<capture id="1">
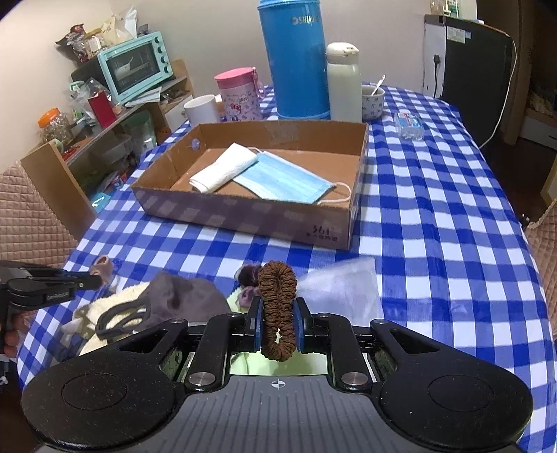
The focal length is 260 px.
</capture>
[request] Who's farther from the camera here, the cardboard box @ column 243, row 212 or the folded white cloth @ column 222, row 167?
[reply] the folded white cloth
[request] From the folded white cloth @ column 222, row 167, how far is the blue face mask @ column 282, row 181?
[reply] 0.109 m
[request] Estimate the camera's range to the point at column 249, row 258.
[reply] 0.317 m
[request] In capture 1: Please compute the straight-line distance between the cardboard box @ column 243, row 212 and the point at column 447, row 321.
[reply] 0.264 m
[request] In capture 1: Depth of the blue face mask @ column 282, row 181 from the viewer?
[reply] 0.403 m
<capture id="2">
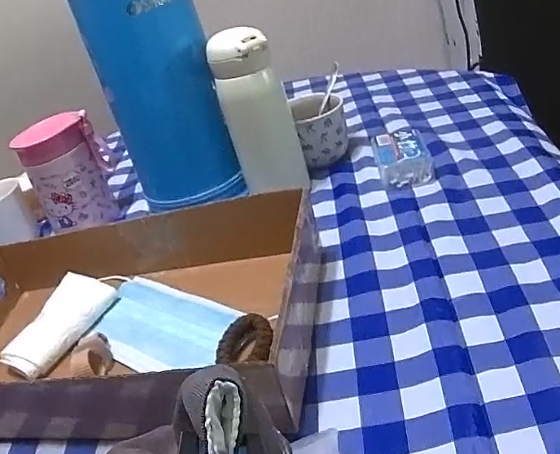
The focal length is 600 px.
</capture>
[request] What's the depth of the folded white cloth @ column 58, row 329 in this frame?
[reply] 0.512 m
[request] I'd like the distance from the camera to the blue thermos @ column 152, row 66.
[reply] 0.594 m
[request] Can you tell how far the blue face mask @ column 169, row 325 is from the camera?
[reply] 0.505 m
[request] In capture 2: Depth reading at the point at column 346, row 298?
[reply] 0.489 m
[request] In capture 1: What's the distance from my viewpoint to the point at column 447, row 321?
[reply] 0.220 m
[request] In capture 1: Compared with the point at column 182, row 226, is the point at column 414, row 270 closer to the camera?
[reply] yep
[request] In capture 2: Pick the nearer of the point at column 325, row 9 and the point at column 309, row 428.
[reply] the point at column 309, row 428
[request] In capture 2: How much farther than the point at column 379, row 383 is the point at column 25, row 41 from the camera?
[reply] 0.917 m
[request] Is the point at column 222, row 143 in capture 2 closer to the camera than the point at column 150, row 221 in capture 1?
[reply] nope
